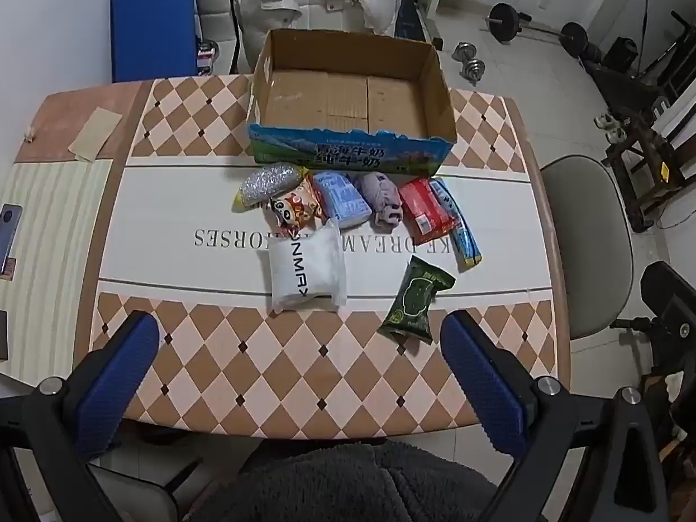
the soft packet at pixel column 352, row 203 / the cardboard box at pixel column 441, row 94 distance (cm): 28
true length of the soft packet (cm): 10
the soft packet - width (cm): 7
